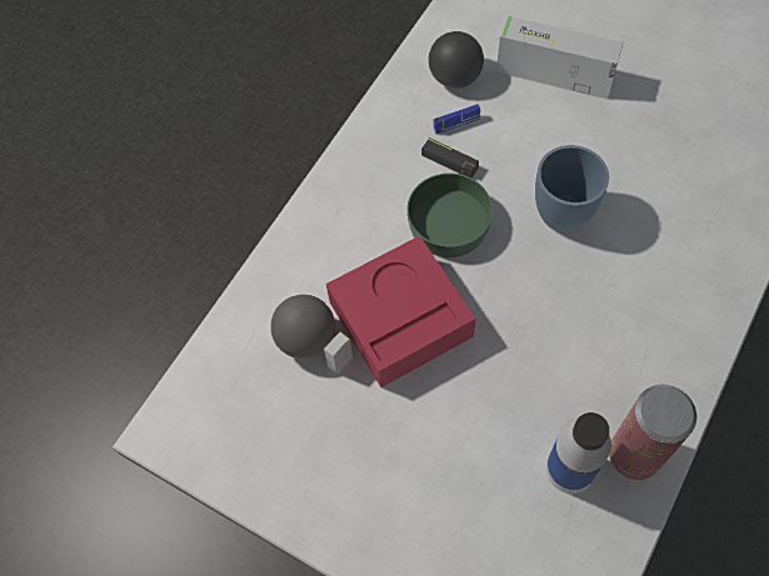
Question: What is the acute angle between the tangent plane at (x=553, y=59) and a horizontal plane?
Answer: 90°

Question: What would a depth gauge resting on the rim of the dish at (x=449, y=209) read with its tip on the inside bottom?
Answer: 3 centimetres

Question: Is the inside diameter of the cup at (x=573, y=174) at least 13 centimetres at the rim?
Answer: no

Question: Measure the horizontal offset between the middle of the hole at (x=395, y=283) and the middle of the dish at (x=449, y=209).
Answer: 11 centimetres

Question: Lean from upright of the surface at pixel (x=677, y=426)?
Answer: 90°

